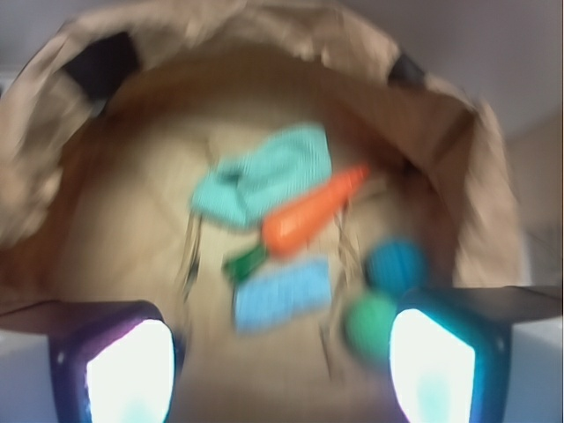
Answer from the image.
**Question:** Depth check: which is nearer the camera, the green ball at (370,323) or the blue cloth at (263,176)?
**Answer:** the green ball

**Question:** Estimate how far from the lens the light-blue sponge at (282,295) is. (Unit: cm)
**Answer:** 18.4 centimeters

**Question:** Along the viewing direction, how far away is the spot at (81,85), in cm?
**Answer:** 13.4 centimeters

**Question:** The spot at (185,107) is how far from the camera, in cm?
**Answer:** 21.2 centimeters

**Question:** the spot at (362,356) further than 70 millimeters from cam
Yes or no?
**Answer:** yes

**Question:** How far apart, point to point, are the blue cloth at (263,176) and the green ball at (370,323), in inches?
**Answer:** 4.5 inches

